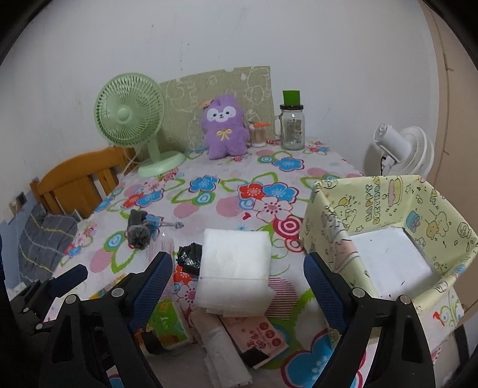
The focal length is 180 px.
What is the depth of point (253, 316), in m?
0.151
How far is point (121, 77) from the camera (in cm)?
31.6
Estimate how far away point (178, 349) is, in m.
0.141
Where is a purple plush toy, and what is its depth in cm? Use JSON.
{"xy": [226, 136], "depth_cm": 51.5}
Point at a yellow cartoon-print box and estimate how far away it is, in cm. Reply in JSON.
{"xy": [346, 208], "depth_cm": 19.2}
